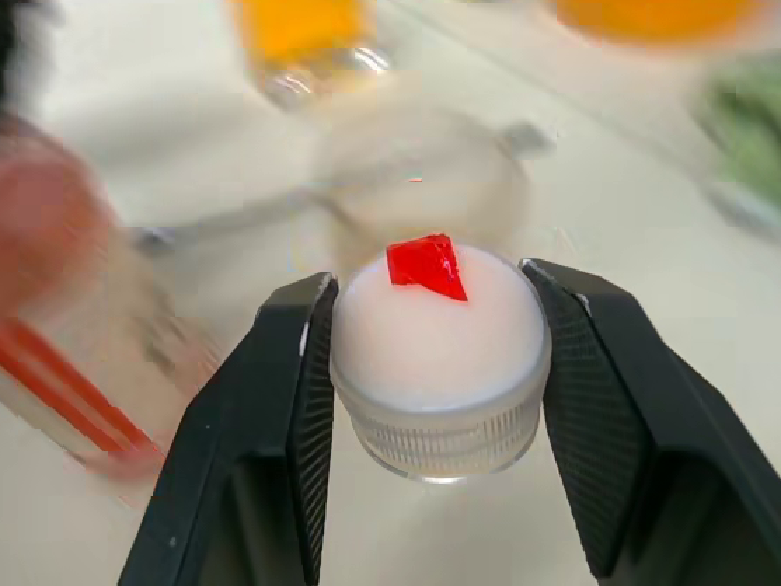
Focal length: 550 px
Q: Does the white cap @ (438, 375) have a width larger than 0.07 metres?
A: No.
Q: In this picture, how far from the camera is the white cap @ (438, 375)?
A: 7.6 centimetres.
